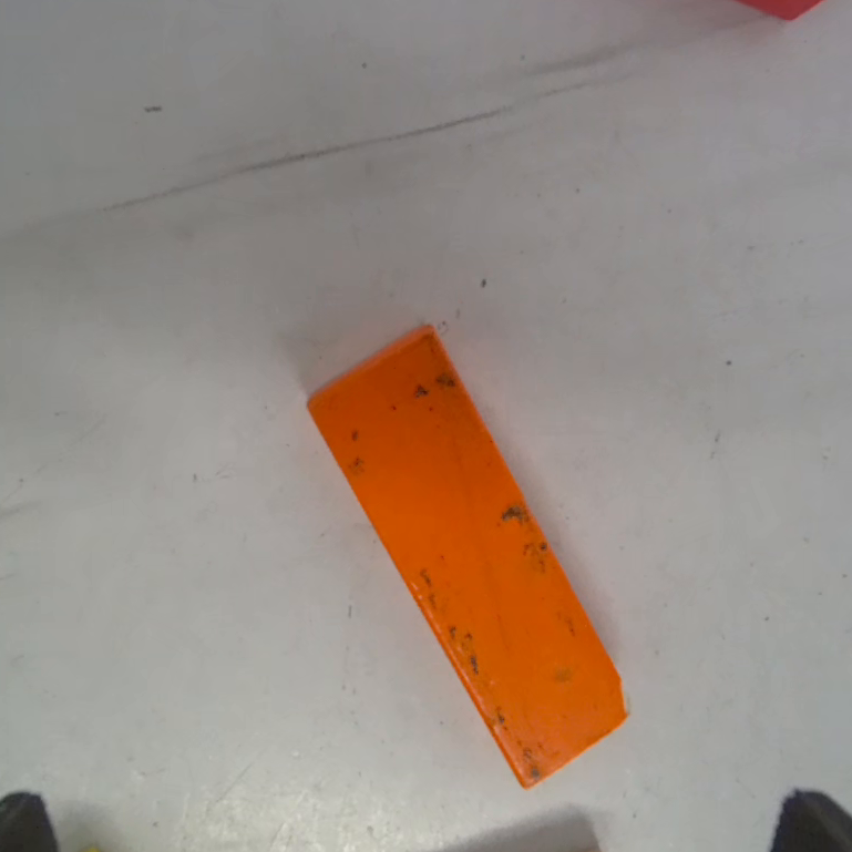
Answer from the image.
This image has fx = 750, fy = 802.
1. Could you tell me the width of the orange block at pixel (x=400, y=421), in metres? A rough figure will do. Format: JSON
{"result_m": 0.03}
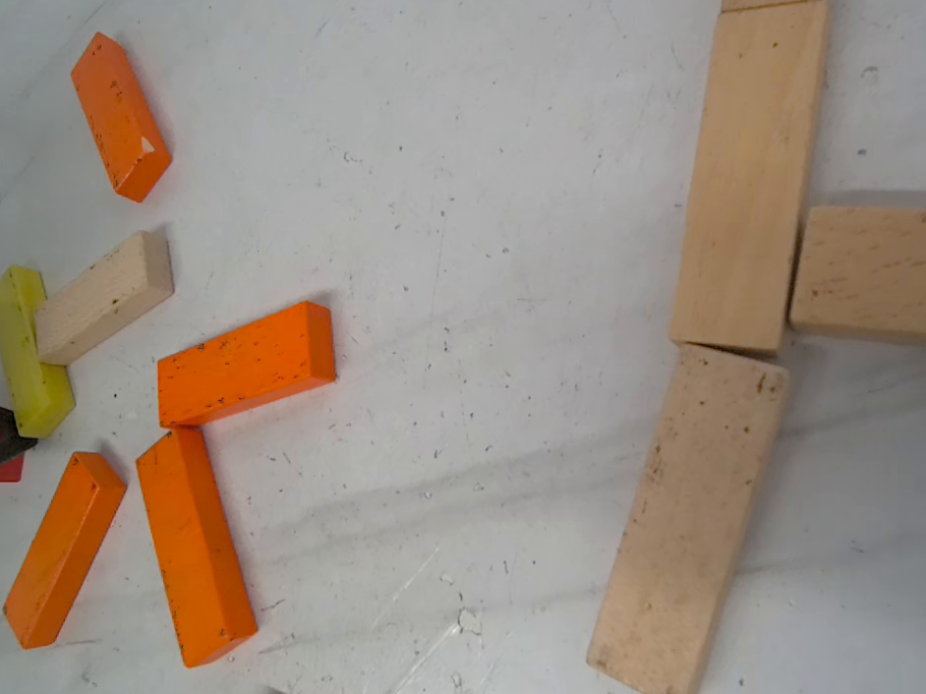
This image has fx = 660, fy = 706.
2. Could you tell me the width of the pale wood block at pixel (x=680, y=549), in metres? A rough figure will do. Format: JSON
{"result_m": 0.03}
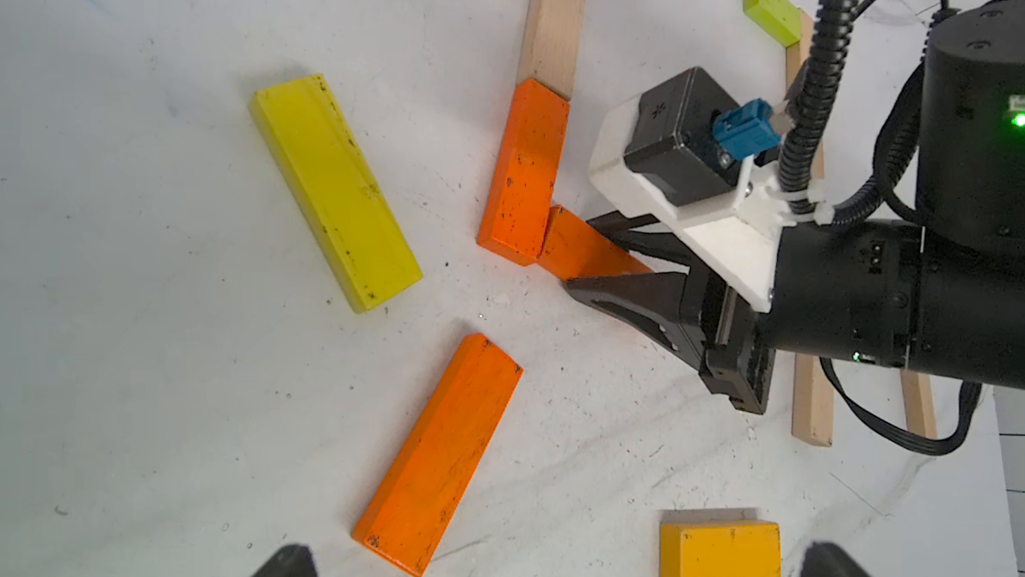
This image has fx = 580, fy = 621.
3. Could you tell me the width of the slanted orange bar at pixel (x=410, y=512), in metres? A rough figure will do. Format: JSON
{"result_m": 0.03}
